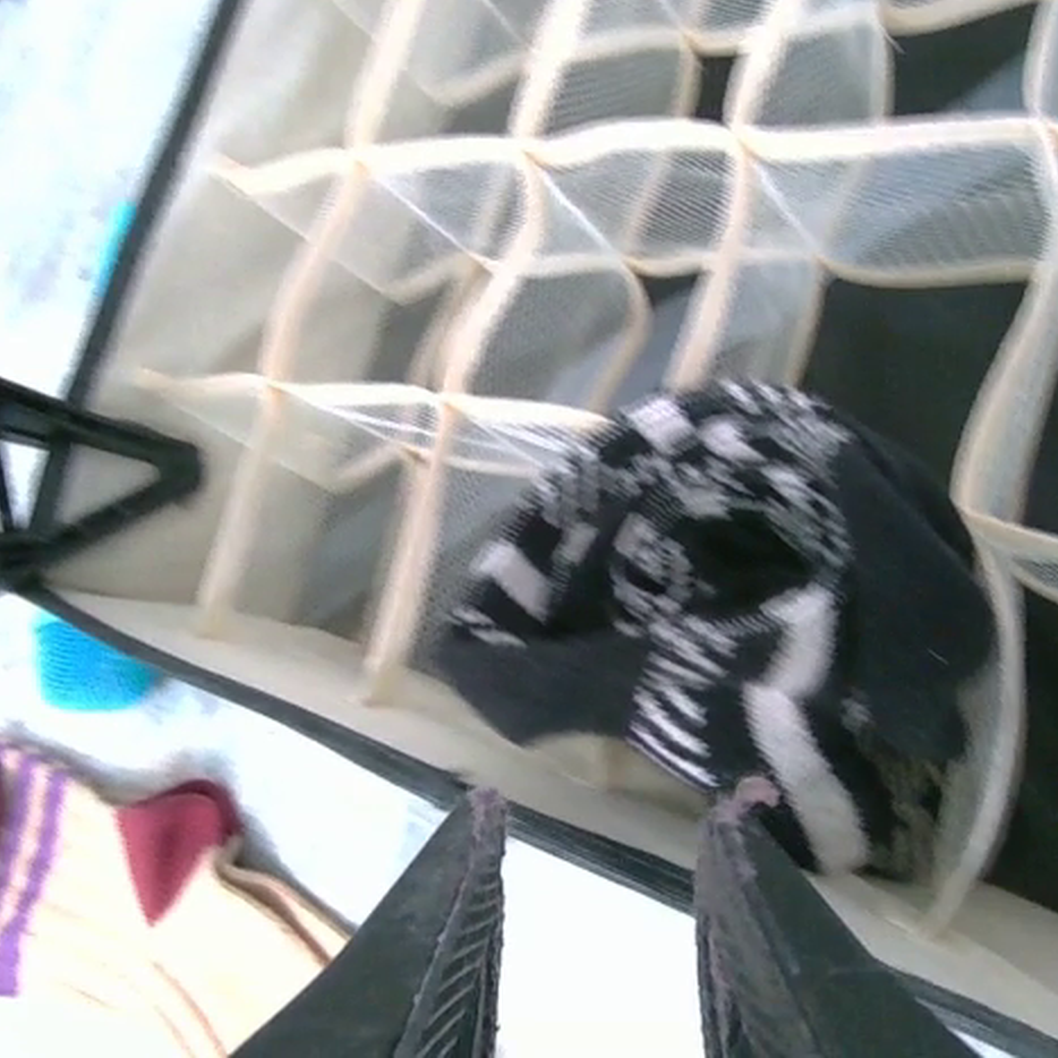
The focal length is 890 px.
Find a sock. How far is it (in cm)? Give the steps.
Pixel: (739, 655)
Endpoints: (674, 774), (829, 407)
Size in the image = sqrt((829 - 674)**2 + (774 - 407)**2) = 398 px
Physical size ~ 6.9 cm
Depth = focal length * physical size / size in the image = 890 * 6.9 / 398 = 15.4 cm
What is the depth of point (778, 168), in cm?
22.3
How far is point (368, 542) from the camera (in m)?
0.314
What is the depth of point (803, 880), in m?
0.071
